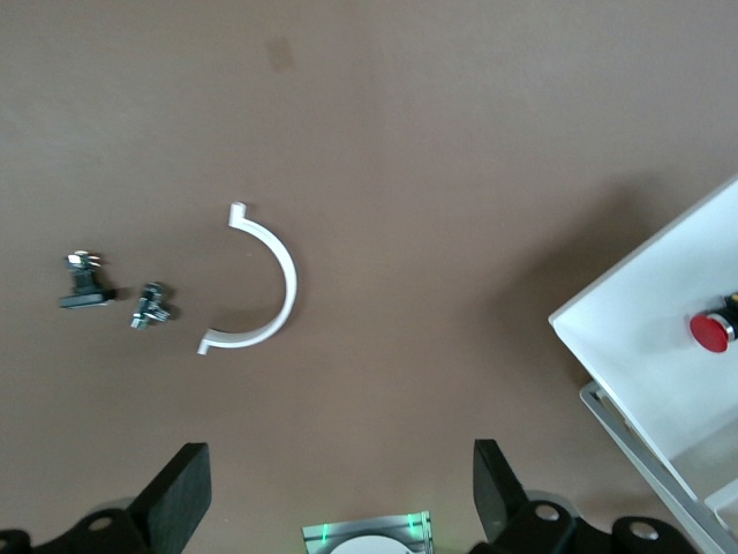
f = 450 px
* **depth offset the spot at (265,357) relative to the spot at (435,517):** -9.1 centimetres
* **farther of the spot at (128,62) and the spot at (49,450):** The spot at (49,450)
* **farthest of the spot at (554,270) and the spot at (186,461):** The spot at (554,270)
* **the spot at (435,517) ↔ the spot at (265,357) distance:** 36.0 centimetres
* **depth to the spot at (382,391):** 60.3 centimetres
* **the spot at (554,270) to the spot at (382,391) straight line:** 27.3 centimetres
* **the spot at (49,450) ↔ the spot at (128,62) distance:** 52.2 centimetres
